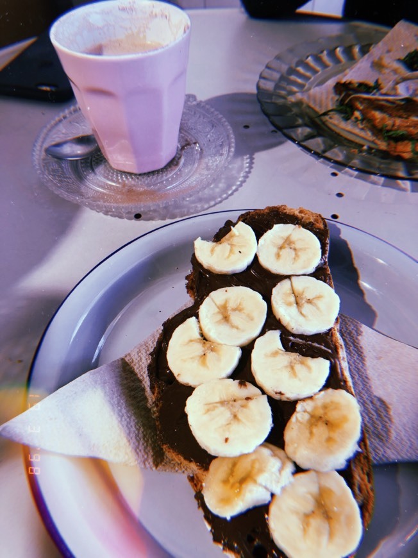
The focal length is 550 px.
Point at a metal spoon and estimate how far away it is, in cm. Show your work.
Pixel: (73, 148)
Endpoints: (46, 152), (97, 143)
Size in the image = √((97 − 46)² + (152 − 143)²) = 52 px
Real size ≈ 3.4 cm
Distance = focal length × real size ÷ size in the image = 550 × 3.4 ÷ 52 = 36.0 cm
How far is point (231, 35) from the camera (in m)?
0.49
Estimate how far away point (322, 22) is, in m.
0.49
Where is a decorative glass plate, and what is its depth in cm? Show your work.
Pixel: (154, 189)
Endpoints: (38, 172), (250, 164)
Size in the image = √((250 − 38)² + (172 − 164)²) = 212 px
Real size ≈ 13.4 cm
Distance = focal length × real size ÷ size in the image = 550 × 13.4 ÷ 212 = 34.8 cm
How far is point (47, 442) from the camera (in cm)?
23.3
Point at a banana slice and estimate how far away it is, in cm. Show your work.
Pixel: (246, 480)
Endpoints: (204, 500), (289, 459)
Size in the image = √((289 − 204)² + (500 − 459)²) = 94 px
Real size ≈ 3.8 cm
Distance = focal length × real size ÷ size in the image = 550 × 3.8 ÷ 94 = 22.2 cm
